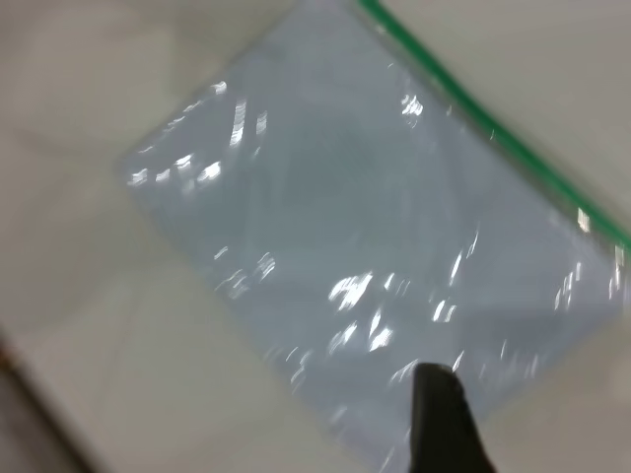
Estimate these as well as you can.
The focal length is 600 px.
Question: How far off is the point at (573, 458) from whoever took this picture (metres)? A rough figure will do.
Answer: Approximately 0.38 m

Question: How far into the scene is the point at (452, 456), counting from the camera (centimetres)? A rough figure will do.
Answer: Approximately 9 cm

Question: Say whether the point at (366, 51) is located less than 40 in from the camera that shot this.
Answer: Yes

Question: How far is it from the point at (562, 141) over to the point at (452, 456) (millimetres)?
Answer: Approximately 346 mm

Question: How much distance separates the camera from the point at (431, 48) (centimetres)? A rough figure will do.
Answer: Approximately 40 cm

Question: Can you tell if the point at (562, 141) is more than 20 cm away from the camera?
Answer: Yes

